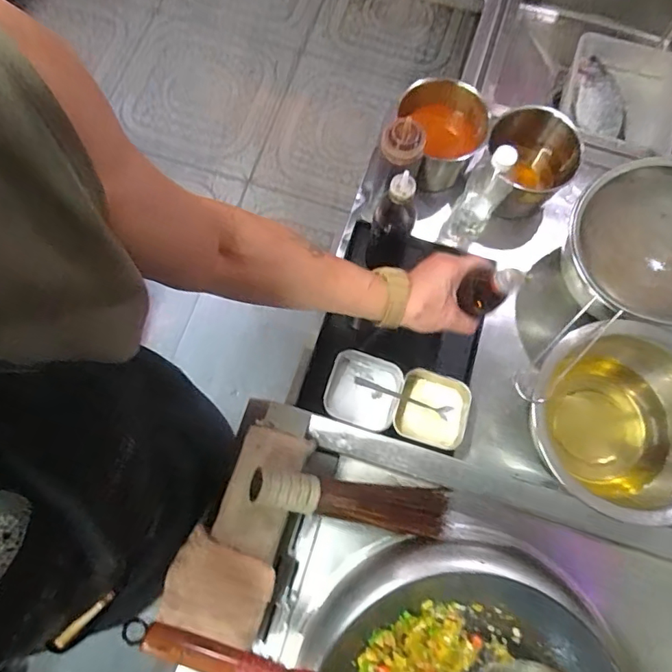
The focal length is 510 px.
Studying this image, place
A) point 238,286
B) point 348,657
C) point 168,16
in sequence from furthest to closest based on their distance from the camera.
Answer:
point 168,16 > point 348,657 > point 238,286

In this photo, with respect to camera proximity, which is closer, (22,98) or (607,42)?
(22,98)

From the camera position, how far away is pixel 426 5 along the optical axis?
1.916 m

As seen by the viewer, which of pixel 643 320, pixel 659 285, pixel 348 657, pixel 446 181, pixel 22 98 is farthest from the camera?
pixel 446 181

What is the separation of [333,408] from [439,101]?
1.784 ft

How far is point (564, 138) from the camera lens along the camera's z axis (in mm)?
826

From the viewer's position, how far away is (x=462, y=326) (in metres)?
0.650

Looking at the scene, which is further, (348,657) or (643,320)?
(643,320)

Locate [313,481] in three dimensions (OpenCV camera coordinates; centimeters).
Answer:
(-3.0, 18.9, 65.8)

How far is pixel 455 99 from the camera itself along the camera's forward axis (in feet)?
2.767

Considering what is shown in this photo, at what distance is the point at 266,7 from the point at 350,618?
2016 millimetres

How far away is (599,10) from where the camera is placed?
1.180 meters

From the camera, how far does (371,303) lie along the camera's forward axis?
0.604 meters

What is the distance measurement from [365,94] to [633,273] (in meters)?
1.319

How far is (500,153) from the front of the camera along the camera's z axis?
0.679 m

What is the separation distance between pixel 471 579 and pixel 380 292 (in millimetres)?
357

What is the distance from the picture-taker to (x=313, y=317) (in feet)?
5.433

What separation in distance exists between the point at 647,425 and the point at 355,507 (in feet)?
1.462

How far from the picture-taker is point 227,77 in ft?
5.967

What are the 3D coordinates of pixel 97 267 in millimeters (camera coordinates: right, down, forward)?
(-143, -41, 303)

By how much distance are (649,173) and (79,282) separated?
2.631ft

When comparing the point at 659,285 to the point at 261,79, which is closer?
the point at 659,285

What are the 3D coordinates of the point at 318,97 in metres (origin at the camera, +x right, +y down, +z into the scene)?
(-0.063, -0.863, 1.826)
